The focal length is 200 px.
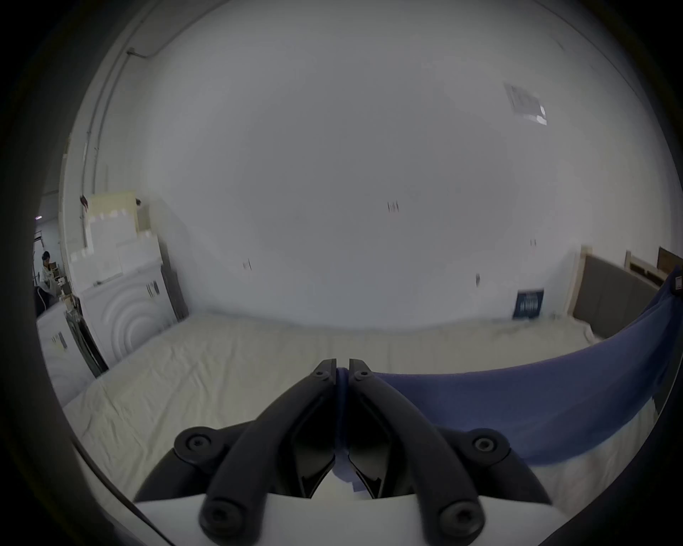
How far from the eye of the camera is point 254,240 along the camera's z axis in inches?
31.91

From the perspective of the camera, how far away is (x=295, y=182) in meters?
0.703

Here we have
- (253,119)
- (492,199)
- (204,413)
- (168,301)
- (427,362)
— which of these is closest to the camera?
(204,413)

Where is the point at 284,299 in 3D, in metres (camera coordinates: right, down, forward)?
(-0.258, 0.113, 0.866)

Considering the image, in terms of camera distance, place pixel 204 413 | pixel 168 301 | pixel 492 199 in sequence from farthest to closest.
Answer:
pixel 168 301, pixel 492 199, pixel 204 413

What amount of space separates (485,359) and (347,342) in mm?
466

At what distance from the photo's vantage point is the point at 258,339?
0.718m

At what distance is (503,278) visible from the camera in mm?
648

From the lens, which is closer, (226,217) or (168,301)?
(226,217)

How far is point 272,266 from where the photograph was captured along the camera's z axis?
82.8 centimetres

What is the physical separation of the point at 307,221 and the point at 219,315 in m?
0.685

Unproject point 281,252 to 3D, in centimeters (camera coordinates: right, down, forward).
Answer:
(-24.9, -8.8, 80.2)

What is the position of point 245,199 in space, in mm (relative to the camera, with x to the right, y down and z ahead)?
(-413, -319, 763)

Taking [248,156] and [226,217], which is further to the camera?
[226,217]

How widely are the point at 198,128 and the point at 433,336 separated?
146.9 centimetres

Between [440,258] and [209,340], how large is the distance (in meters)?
0.977

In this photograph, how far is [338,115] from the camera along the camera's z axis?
0.595 meters

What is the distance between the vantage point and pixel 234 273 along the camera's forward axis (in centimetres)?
88.6

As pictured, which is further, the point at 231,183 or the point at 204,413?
the point at 231,183

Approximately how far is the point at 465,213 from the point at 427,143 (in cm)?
28.4

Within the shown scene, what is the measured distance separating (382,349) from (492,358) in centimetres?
36.5

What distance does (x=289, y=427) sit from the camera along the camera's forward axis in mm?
54

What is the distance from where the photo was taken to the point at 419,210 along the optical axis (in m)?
0.650
